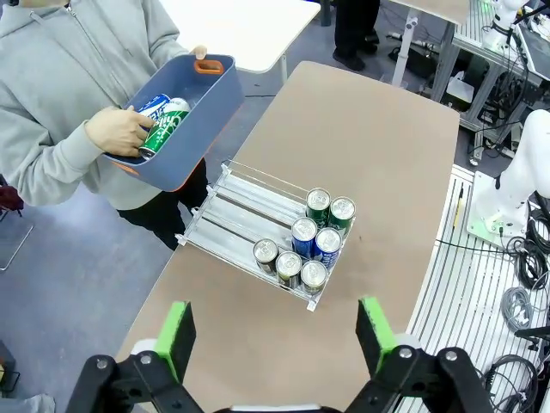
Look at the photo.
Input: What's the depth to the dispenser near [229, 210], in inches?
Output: 31.3 inches
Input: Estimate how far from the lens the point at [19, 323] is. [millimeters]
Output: 1536 millimeters
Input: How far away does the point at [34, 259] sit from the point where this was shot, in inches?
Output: 69.1 inches
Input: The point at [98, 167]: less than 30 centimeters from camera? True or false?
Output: false
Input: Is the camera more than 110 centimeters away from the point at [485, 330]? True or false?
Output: false
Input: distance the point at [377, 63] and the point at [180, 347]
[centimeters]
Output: 269.7 centimeters
